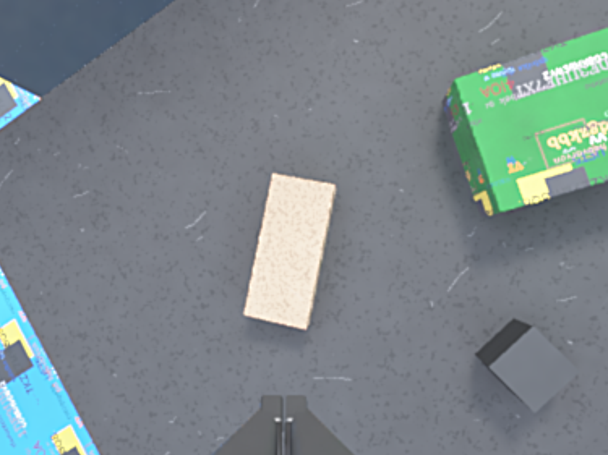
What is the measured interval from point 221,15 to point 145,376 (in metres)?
0.339

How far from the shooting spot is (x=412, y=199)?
40.5 centimetres

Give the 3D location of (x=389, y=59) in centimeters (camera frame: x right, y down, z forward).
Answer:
(7.4, -14.7, 41.3)

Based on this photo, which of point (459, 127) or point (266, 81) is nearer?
point (459, 127)

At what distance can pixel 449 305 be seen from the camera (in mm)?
397

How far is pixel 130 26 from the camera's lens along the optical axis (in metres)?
0.766

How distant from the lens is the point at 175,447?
41.5 cm

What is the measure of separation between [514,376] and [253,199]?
0.811 feet

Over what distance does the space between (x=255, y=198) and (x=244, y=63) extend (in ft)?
0.408

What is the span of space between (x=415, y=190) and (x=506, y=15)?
6.53 inches

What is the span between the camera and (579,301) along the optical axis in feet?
1.268

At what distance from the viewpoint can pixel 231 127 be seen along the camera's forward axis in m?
0.426

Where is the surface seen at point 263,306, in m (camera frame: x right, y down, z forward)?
(-0.033, 0.065, 0.385)

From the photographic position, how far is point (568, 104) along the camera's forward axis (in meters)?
0.343

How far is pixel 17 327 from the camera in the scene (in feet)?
4.130
